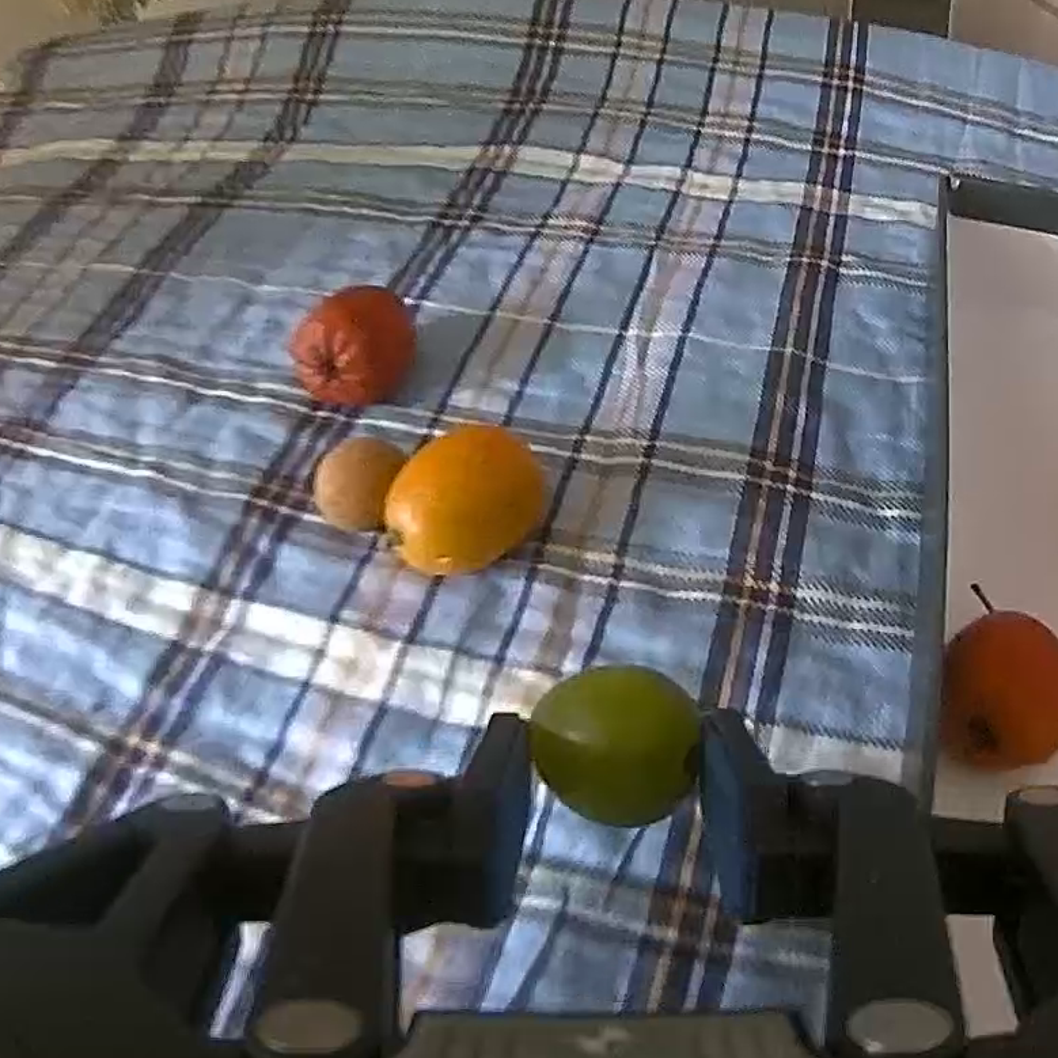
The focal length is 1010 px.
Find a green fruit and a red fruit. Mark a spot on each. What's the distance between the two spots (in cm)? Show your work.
Green fruit: at (609, 731), depth ~ 13.2 cm
Red fruit: at (353, 344), depth ~ 26.4 cm
Gap in the image plane ~ 9.9 cm
Depth gap = 26.4 - 13.2 = 13.2 cm
Total distance = sqrt(gap in the image plane**2 + depth gap**2) = sqrt(9.9**2 + 13.2**2) = 16.5 cm
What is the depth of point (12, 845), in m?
0.18
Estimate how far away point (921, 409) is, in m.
0.27
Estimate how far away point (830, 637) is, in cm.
21.9
